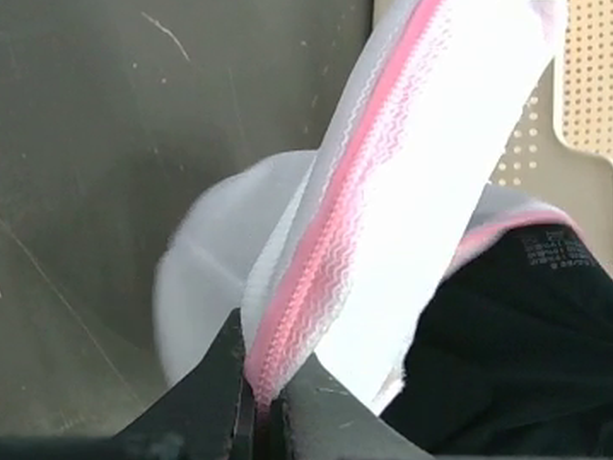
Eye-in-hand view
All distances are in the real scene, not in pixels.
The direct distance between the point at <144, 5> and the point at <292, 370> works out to 33 cm.
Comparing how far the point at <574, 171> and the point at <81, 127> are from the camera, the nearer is the point at <81, 127>.
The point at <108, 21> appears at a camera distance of 37 cm.
